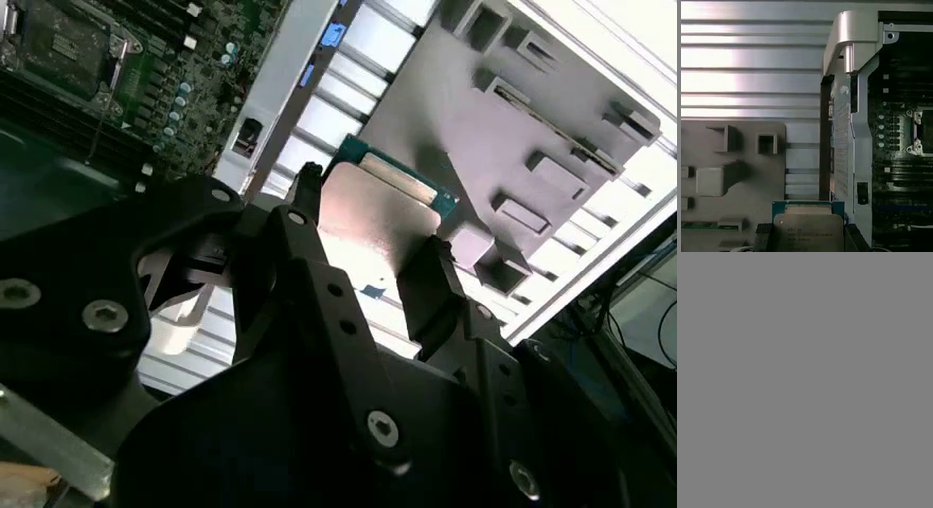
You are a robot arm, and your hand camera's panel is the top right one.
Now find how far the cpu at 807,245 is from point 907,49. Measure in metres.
~0.243 metres
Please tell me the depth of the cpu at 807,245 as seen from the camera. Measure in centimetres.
~14.8 centimetres
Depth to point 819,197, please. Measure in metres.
~0.375 metres
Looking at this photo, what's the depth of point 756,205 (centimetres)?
~37.7 centimetres
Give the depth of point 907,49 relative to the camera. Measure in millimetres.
~292 millimetres
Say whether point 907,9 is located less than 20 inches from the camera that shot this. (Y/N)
Y
